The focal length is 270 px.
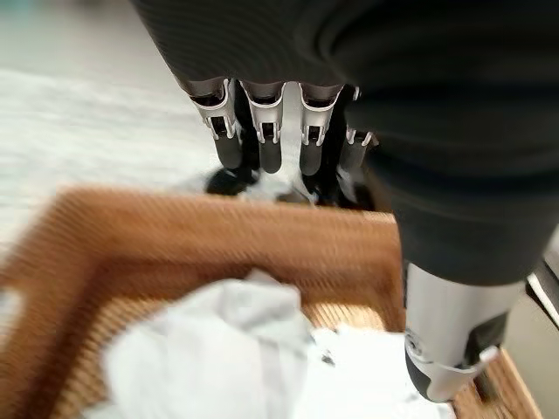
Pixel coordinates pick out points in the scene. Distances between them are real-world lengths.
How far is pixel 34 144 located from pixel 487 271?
93.2cm

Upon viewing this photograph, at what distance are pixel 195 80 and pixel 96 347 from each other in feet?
0.986

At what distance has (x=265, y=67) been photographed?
2.98 inches

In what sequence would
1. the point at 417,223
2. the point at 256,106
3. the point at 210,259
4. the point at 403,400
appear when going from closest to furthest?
1. the point at 417,223
2. the point at 256,106
3. the point at 403,400
4. the point at 210,259

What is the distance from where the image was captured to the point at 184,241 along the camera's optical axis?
327mm

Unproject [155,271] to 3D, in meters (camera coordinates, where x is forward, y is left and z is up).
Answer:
(0.345, 0.163, -0.056)

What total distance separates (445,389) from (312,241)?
251 mm

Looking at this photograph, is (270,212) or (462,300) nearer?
(462,300)

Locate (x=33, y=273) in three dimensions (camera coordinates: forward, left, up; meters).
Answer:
(0.216, 0.197, -0.037)

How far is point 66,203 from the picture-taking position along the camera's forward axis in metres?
0.249

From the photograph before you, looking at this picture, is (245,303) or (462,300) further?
(245,303)

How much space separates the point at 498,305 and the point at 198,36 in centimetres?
10.0

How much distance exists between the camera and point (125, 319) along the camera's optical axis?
31.2cm

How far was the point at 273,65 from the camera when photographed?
7.5cm

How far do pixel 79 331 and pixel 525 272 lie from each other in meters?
0.344

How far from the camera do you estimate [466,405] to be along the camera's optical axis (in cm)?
25.7

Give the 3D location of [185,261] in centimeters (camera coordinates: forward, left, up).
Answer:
(34.8, 12.7, -4.4)

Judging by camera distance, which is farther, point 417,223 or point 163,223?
point 163,223

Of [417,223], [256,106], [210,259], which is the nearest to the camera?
[417,223]

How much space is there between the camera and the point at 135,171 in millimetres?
679

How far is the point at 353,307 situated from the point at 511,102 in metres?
0.347

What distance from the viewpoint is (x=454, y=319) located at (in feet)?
0.242

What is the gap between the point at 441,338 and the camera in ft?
0.257
